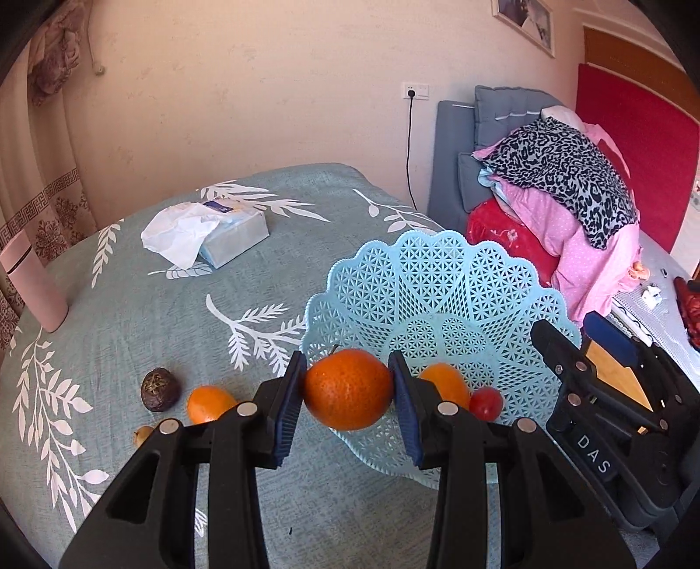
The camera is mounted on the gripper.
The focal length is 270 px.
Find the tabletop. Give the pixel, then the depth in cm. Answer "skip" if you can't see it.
(131, 328), 24.0 centimeters
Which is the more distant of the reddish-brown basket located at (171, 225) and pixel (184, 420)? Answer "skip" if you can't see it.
skip
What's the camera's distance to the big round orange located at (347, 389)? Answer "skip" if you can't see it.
9.4 centimeters
